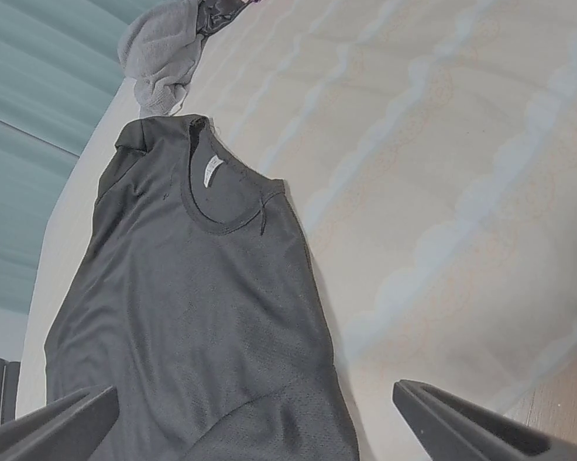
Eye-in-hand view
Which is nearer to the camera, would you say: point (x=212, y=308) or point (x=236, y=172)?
point (x=212, y=308)
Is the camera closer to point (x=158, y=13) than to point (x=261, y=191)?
no
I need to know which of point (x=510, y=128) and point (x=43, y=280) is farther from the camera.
point (x=43, y=280)
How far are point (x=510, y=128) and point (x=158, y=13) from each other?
0.56 metres
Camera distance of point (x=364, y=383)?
0.14 metres
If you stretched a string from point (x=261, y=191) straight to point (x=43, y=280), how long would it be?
1.09 metres
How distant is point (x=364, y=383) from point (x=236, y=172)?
0.20 metres
